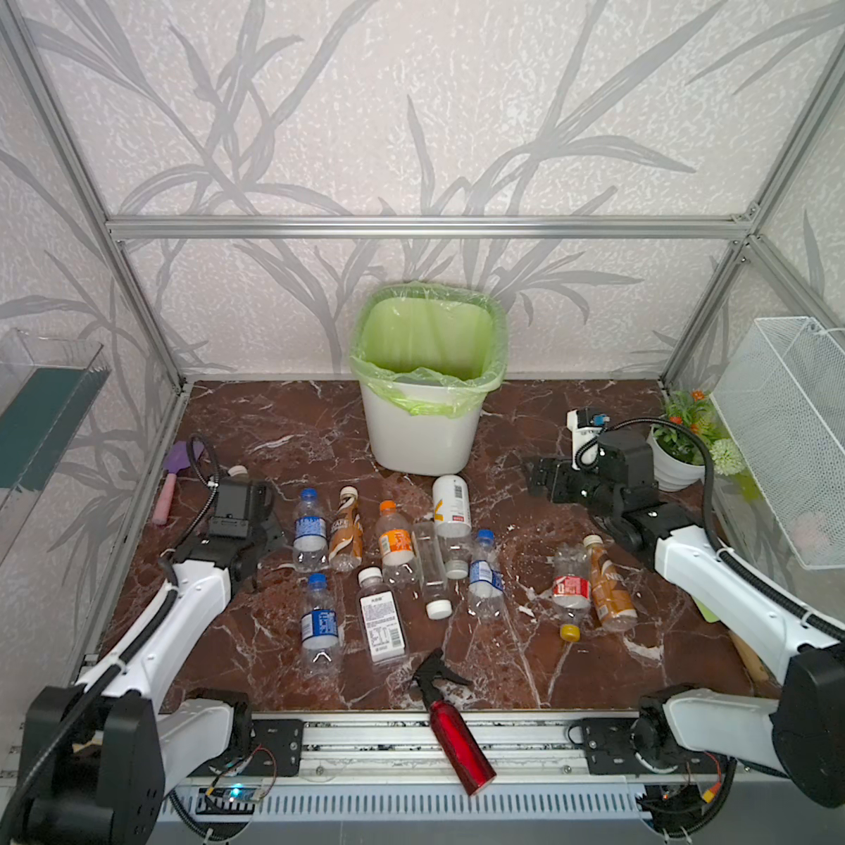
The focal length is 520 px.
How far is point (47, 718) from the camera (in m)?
0.40
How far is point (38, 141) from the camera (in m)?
0.82
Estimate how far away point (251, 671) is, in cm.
82.4
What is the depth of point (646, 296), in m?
1.13
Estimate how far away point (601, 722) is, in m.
0.77
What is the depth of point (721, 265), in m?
1.05
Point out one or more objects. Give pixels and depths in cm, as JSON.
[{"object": "green bin liner bag", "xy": [435, 350], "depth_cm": 106.3}, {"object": "red spray bottle black trigger", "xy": [468, 762], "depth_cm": 71.5}, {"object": "white waste bin", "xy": [403, 439], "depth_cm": 97.5}, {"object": "green circuit board", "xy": [244, 796], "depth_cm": 70.7}]
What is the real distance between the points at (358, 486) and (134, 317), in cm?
59.8
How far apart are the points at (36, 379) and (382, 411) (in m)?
0.54
